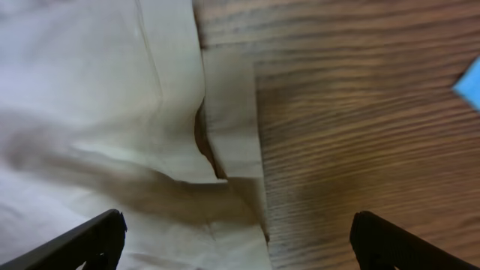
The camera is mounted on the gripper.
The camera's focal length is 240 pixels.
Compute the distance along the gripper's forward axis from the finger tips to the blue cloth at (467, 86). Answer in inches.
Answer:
In the pointing direction, the distance still to close between the jaws and the blue cloth at (467, 86) is 3.1 in.
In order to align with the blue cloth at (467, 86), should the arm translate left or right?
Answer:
Relative to the gripper, the blue cloth at (467, 86) is on the right.
